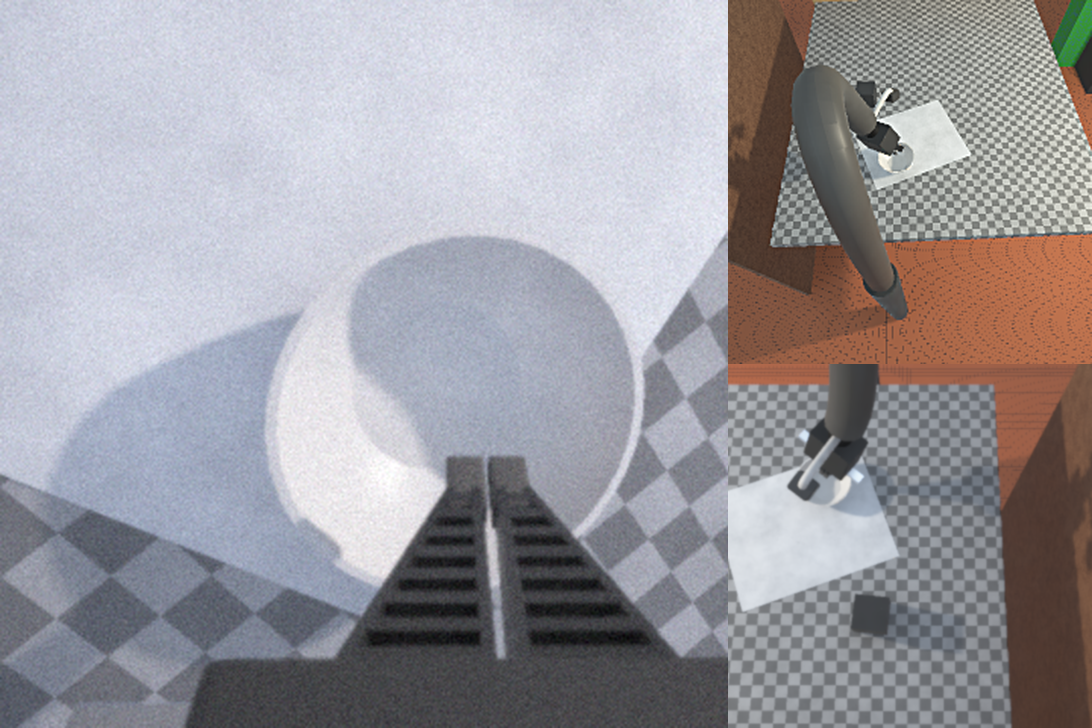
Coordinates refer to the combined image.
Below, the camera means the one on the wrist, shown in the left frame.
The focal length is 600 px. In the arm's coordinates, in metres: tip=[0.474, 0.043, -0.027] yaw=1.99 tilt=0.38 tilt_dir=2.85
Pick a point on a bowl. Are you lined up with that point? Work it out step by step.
Bowl: pixel (445, 385)
Going straight down, the gripper lands at: (434, 399)
Error right in the picture ~ 0.004 m
Error up in the picture ~ 0.004 m
Picture right, in the arm's axes = (cos(yaw), sin(yaw)) = (cos(1.99), sin(1.99)) = (-0.407, 0.913)
Picture up, in the arm's axes = (-sin(yaw), cos(yaw)) = (-0.913, -0.407)
Move = error right * picture right + error up * picture up = 0.004 * (-0.407, 0.913) + 0.004 * (-0.913, -0.407) = (-0.005, 0.002) m
Target = tip + move = (0.474, 0.043) + (-0.005, 0.002) = (0.469, 0.045) m
Length of the move = sqrt((-0.005)**2 + 0.002**2) = 0.005 m
Lined up (within 0.02 m)? 0.005 < 0.02, so yes
